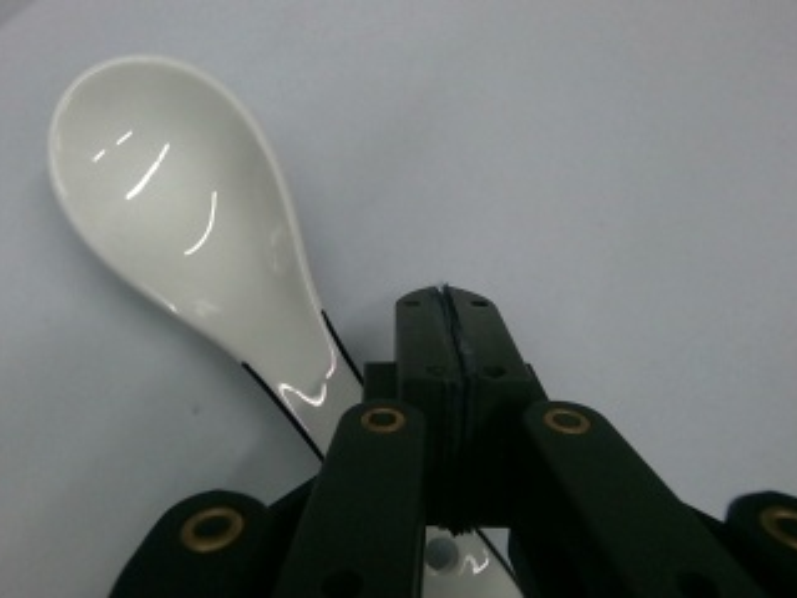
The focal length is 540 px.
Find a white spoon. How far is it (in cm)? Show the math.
Pixel: (168, 180)
Edges: (72, 84), (340, 351)
Span in the image = sqrt((340 - 72)**2 + (351 - 84)**2) = 378 px
Real span ~ 7.2 cm
Distance = focal length * real span / span in the image = 540 * 7.2 / 378 = 10.3 cm
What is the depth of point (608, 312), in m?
0.126
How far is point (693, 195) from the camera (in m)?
0.138
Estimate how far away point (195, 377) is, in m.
0.114
